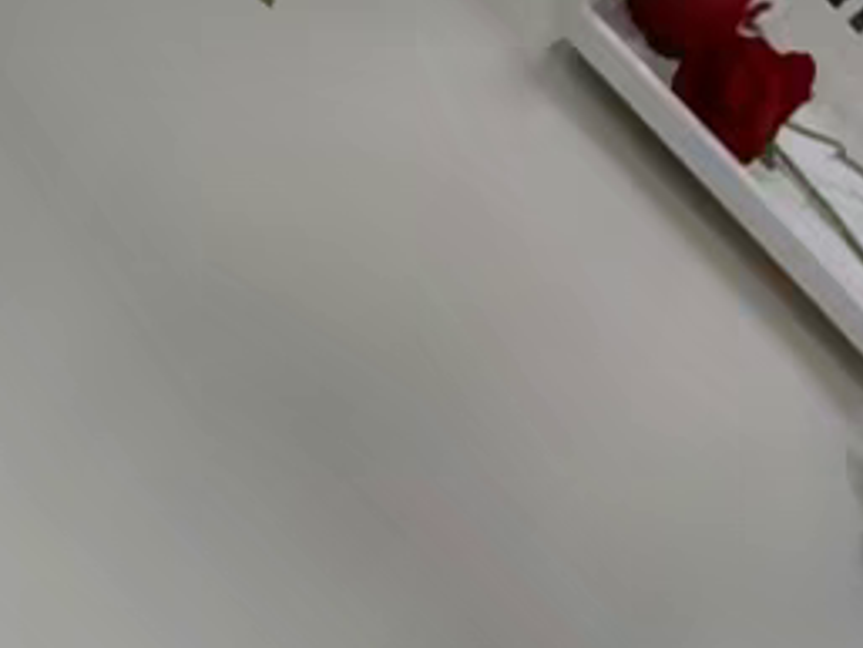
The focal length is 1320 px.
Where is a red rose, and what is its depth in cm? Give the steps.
Location: (747, 99)
Endpoints: (706, 124), (780, 50)
Size in the image = √((780 - 706)² + (124 - 50)²) = 105 px
Real size ≈ 6.2 cm
Distance from the camera = focal length × real size / size in the image = 1320 × 6.2 / 105 = 77.9 cm
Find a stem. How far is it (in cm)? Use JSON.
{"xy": [780, 159], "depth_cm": 88.6}
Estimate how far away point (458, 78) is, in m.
0.742
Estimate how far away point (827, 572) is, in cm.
67.5
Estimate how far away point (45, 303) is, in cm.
49.4
